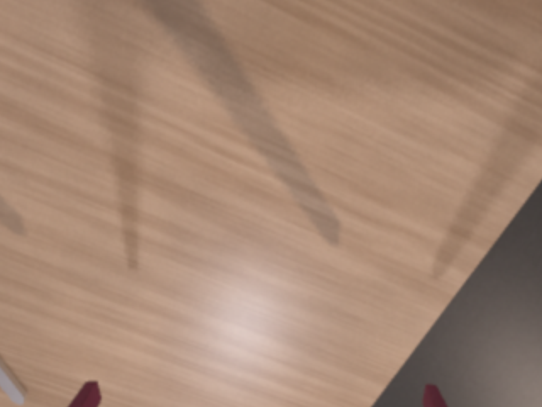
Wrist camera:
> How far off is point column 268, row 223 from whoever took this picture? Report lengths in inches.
roughly 5.8 in
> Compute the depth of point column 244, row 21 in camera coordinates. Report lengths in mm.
roughly 125 mm
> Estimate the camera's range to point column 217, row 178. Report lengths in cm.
roughly 14.3 cm
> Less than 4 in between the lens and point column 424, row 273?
no
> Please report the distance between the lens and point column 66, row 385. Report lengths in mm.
roughly 182 mm
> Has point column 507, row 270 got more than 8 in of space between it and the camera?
no
